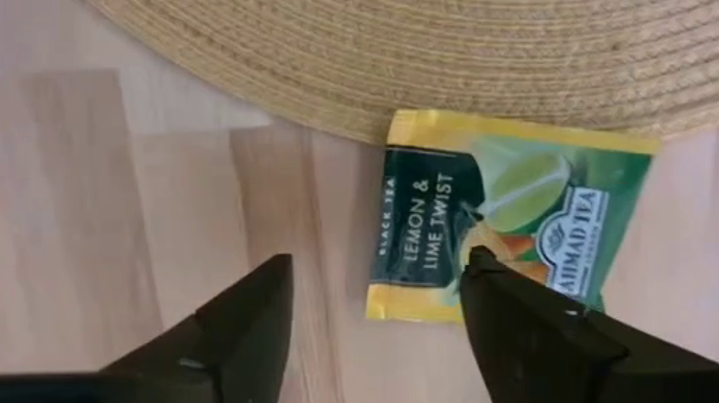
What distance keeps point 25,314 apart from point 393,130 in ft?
0.441

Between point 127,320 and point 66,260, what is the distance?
2.8 centimetres

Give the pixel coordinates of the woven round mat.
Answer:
(457, 35)

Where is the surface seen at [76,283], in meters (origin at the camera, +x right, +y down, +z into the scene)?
(-0.093, 0.027, 0.144)

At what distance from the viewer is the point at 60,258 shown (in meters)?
0.142

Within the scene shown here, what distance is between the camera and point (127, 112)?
133 millimetres

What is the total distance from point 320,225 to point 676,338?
0.405 feet

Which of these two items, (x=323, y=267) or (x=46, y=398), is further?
(x=323, y=267)

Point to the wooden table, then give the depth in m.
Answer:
[66,176], 0.137 m

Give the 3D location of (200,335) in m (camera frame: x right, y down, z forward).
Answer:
(-0.023, 0.020, 0.066)

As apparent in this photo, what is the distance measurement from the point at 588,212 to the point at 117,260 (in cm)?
14.5

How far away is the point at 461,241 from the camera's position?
0.440ft

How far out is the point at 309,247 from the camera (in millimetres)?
143

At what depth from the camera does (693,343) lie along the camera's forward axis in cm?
15.4

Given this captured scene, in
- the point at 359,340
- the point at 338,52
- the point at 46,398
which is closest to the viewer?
the point at 46,398

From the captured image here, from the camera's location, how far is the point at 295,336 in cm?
15.0

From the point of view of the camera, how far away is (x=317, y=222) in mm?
142

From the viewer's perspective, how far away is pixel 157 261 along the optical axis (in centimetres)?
14.3

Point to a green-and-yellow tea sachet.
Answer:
(506, 218)

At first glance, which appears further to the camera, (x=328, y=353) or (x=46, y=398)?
(x=328, y=353)
